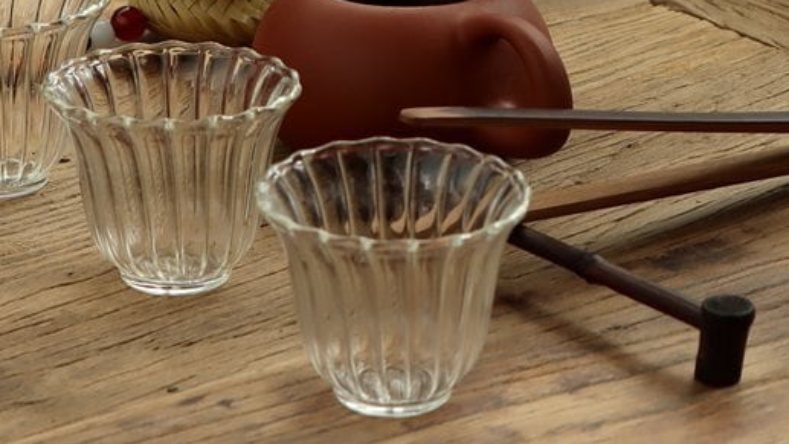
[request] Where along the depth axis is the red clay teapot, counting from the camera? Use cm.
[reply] 69.8
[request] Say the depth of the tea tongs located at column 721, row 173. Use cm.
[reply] 69.4
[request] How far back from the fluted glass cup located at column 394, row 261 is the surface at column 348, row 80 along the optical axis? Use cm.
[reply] 11.4
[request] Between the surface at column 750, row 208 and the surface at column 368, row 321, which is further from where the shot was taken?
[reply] surface at column 750, row 208
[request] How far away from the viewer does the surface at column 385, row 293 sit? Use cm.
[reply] 58.9
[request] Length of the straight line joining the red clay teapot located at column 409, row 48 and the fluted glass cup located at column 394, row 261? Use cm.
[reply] 12.1
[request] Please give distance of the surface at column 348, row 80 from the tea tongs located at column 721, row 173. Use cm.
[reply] 9.8
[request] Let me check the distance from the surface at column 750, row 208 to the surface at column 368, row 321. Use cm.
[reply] 13.8
